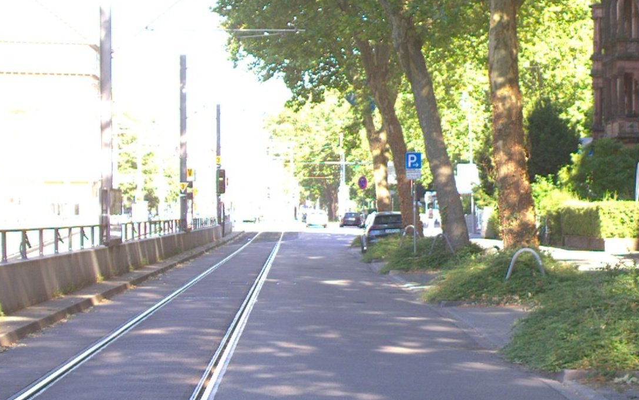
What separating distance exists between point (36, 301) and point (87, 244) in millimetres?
7589

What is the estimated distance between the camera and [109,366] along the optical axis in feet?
64.7

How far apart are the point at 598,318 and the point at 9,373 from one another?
553 cm

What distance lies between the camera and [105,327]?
85.7 ft

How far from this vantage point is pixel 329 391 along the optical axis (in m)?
17.0

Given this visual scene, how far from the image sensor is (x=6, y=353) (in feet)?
70.2

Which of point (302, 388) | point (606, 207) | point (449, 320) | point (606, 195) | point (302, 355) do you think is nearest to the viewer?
point (302, 388)

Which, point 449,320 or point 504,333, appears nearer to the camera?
point 504,333

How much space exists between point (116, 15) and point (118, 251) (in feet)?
18.8

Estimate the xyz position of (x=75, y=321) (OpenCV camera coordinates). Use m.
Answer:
(-3.33, 1.65, 27.54)

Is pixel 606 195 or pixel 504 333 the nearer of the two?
pixel 504 333

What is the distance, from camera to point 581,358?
718 inches

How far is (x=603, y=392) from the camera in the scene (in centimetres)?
1688

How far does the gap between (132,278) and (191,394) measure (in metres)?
24.3

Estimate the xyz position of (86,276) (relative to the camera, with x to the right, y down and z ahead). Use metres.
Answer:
(-3.93, 1.29, 34.01)

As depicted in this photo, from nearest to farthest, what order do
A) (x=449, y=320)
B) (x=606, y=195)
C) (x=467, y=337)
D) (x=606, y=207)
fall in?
(x=467, y=337) < (x=449, y=320) < (x=606, y=207) < (x=606, y=195)

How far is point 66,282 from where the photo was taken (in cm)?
3141

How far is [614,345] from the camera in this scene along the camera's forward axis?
17.9 m

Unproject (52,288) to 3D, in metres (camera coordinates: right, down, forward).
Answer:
(-3.90, 1.29, 29.50)

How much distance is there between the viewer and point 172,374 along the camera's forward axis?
1873 centimetres

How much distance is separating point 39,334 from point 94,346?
1.71 m

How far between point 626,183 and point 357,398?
6186cm

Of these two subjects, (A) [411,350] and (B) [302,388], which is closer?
(B) [302,388]
